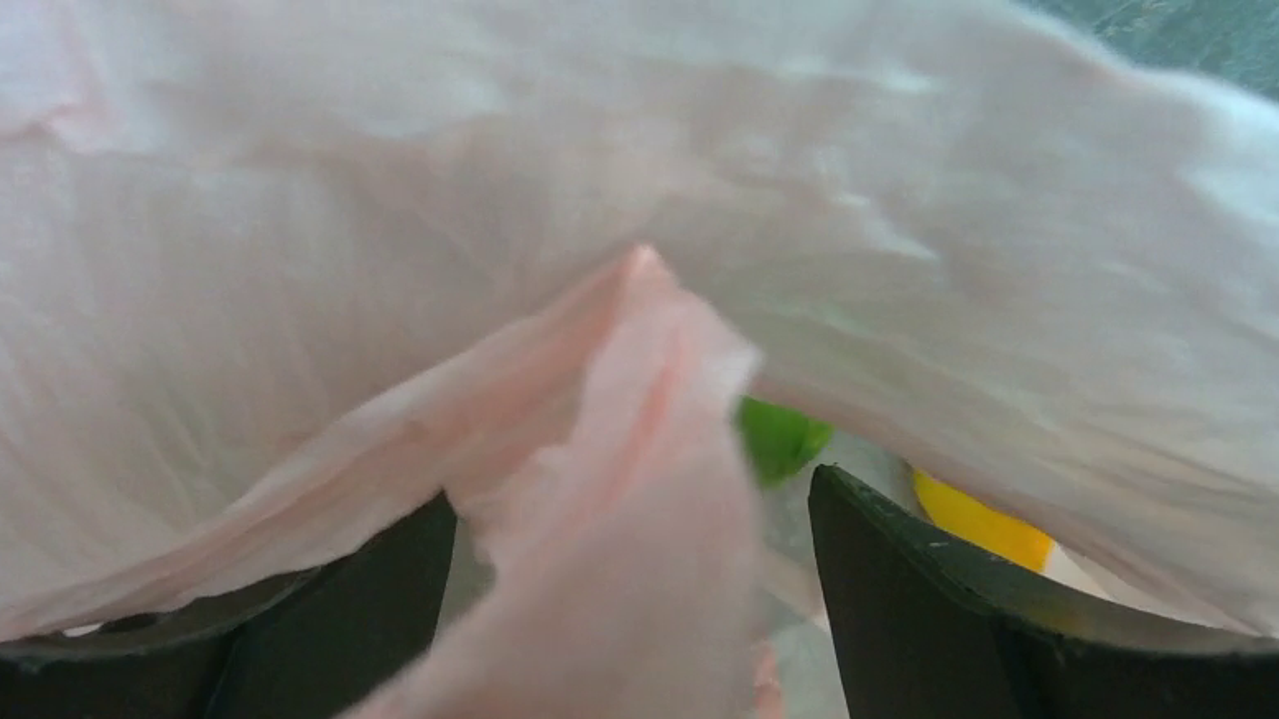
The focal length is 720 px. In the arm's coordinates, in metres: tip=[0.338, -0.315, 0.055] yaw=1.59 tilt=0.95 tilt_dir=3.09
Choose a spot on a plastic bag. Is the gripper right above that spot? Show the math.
Plastic bag: at (269, 190)
Where the gripper would land: (617, 476)
Offset right in the image ≈ -0.091 m
Offset up in the image ≈ 0.075 m
Image right, in the arm's axes = (cos(yaw), sin(yaw)) = (cos(1.59), sin(1.59)) = (-0.019, 1.000)
Image up, in the arm's axes = (-sin(yaw), cos(yaw)) = (-1.000, -0.019)
Move = offset right · image right + offset up · image up = -0.091 · (-0.019, 1.000) + 0.075 · (-1.000, -0.019) = (-0.073, -0.092) m
Target = tip + move = (0.338, -0.315) + (-0.073, -0.092) = (0.265, -0.407) m
Distance to move = √((-0.073)² + (-0.092)²) = 0.117 m
Lined up (within 0.02 m)? 0.117 ≥ 0.02, so no
